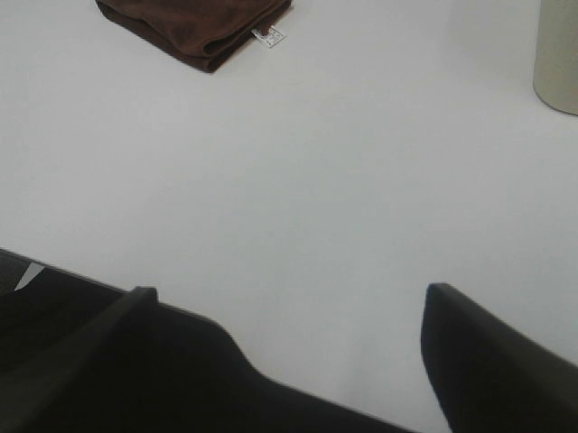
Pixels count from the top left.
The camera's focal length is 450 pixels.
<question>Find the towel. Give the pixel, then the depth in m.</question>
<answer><194, 25>, 0.483 metres</answer>
